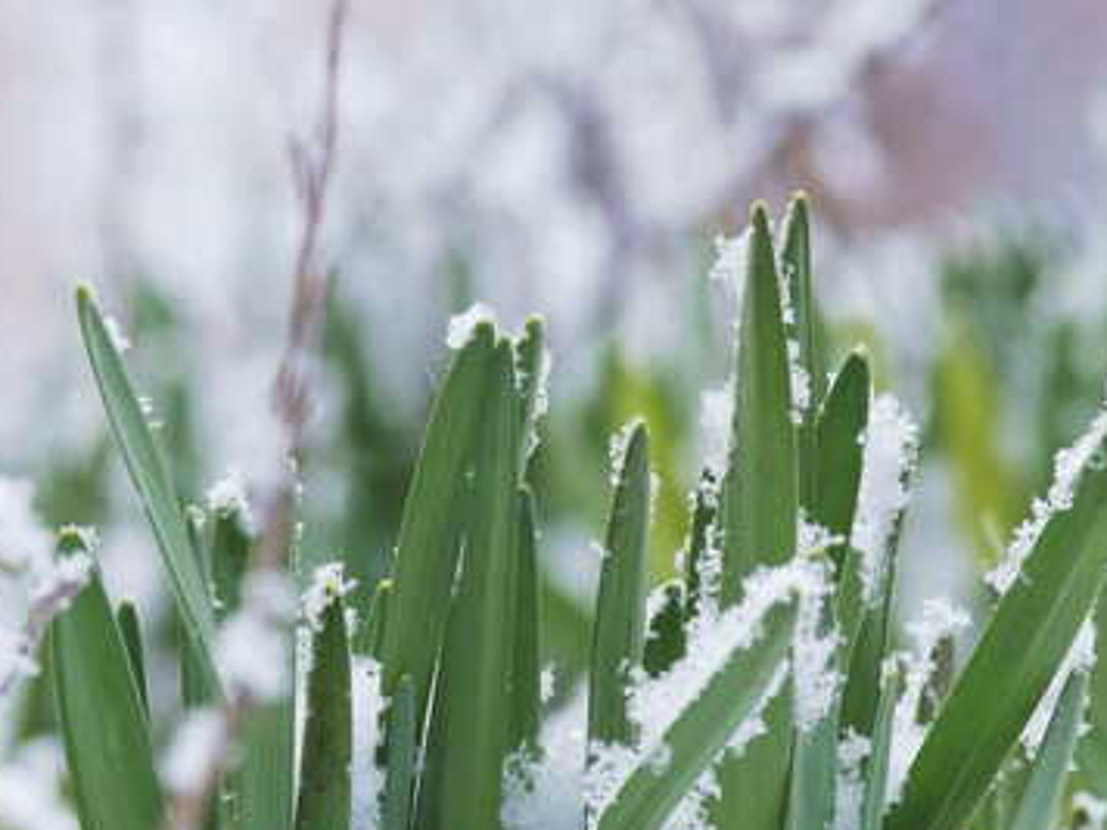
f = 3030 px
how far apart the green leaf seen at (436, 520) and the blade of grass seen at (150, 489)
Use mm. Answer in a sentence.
It comes to 53 millimetres.
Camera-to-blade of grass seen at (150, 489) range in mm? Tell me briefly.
Around 524 millimetres.
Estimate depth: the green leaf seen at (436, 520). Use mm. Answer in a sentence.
I'd say 543 millimetres.
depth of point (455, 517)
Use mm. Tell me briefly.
Looks like 543 millimetres.
